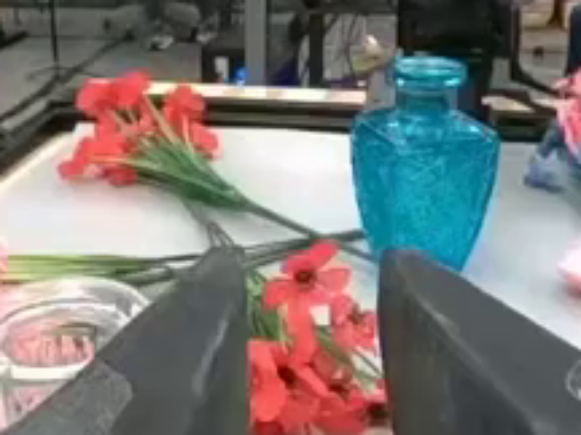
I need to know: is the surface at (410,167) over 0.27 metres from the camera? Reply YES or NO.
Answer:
YES
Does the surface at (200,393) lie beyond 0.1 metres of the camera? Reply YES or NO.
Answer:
NO
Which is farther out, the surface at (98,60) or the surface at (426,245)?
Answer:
surface at (98,60)
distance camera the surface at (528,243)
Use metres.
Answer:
0.583
